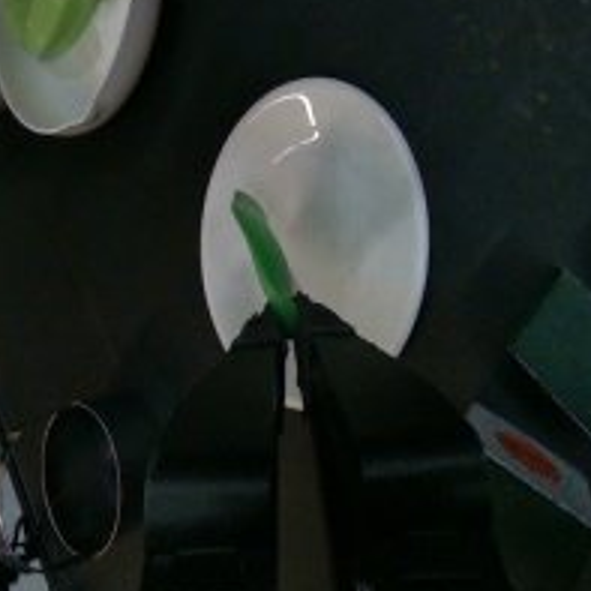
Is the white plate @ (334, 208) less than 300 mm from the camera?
Yes.

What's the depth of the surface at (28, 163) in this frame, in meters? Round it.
Close to 0.27 m.

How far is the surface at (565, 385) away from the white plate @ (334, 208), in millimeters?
88 mm

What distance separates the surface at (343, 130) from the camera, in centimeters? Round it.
The camera is 18 cm from the surface at (343, 130).

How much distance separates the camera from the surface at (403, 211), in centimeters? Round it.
The depth is 17 cm.

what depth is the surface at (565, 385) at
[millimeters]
About 126 mm.

